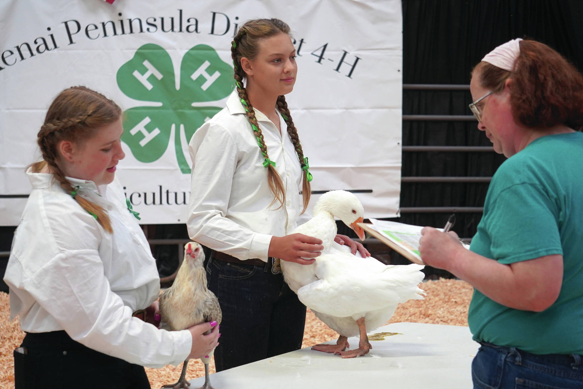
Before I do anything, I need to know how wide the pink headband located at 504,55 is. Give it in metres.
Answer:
0.07 meters
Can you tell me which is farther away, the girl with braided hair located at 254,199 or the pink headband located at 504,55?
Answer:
The girl with braided hair is the more distant one.
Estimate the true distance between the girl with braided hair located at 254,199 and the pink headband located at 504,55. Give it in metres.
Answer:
It's about 1.00 meters.
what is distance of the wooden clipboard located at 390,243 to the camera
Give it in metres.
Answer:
Roughly 2.14 meters.
